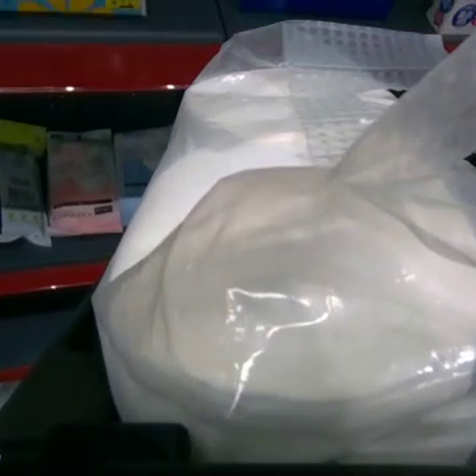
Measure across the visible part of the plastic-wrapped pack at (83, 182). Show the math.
Physical span ≈ 11.2 cm
Opposite edges: (49, 184), (118, 181)
Span in pixels = √((118 - 49)² + (184 - 181)²) = 69 px
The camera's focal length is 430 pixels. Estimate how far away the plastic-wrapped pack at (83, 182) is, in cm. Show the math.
Depth = focal length · physical span / span in pixels = 430 · 11.2 / 69 = 69.8 cm
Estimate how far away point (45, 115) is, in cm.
77.0
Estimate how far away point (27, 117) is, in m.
0.763
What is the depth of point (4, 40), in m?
0.343
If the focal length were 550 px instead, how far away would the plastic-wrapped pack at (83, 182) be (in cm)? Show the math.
Depth = focal length · physical span / span in pixels = 550 · 11.2 / 69 = 89.3 cm
